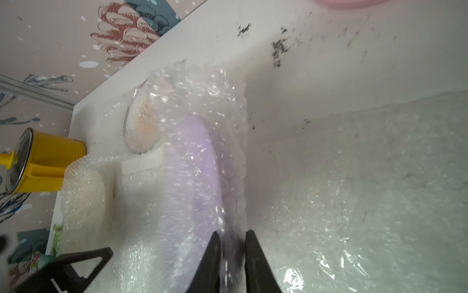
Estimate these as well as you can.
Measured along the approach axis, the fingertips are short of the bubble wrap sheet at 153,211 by 175 mm.
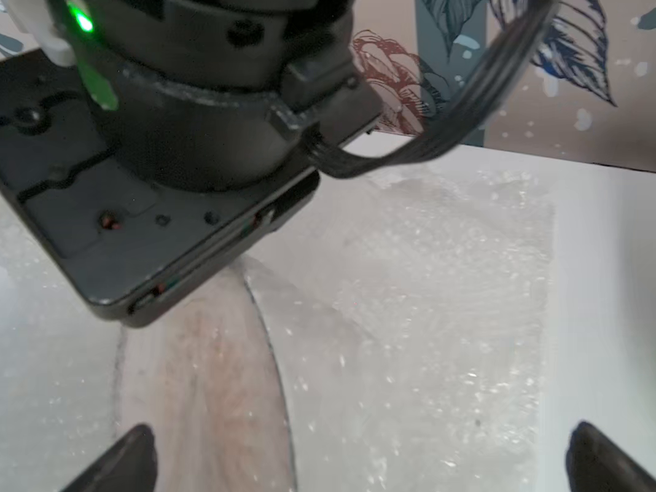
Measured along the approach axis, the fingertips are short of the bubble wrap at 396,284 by 217 mm.
